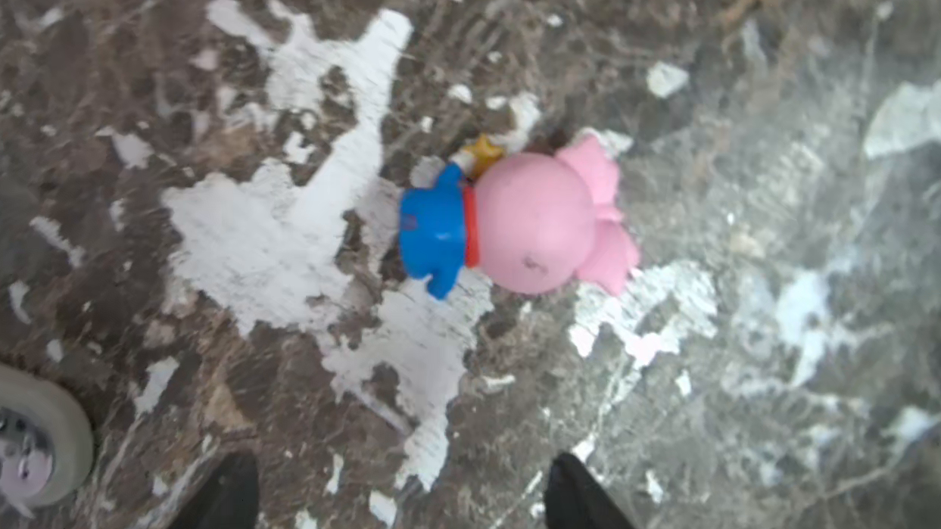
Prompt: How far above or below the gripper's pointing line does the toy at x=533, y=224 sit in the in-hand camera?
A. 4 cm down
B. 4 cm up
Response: B. 4 cm up

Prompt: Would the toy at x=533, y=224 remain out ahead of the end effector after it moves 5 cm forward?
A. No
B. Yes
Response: A. No

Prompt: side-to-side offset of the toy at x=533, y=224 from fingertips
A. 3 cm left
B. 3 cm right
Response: B. 3 cm right

